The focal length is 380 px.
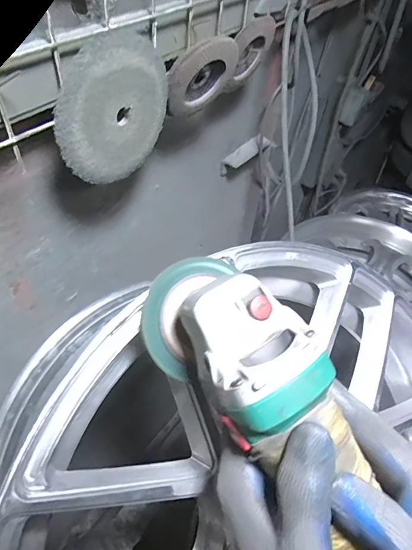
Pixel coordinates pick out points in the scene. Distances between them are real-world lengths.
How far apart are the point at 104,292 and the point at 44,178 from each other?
9.15 inches

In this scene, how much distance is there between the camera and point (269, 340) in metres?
0.228

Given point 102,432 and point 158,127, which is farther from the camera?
point 102,432

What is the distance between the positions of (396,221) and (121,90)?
1.265 metres

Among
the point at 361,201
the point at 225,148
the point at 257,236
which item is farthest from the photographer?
the point at 361,201

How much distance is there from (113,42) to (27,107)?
3.40 inches

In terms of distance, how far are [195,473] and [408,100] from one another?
151.6cm

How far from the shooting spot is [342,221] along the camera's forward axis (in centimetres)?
103.4

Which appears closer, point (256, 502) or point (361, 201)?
point (256, 502)

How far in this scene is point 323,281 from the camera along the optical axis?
408 millimetres

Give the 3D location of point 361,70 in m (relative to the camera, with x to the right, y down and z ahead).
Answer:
(0.418, -0.549, 1.028)

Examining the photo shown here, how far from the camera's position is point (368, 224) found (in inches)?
40.24

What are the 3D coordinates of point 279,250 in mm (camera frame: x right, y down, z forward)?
(69, -23, 360)

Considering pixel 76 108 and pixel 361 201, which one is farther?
pixel 361 201

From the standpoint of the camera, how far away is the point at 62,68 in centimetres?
28.9

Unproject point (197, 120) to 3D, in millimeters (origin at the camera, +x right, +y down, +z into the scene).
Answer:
(-11, -218, 540)

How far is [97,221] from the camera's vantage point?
492 mm

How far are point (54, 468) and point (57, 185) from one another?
10.84 inches

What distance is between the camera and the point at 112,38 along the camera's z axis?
303 mm

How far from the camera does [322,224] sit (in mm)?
1043

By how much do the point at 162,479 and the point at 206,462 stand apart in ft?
0.137

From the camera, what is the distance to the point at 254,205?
835 mm

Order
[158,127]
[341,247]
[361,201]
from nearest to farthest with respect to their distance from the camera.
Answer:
1. [158,127]
2. [341,247]
3. [361,201]
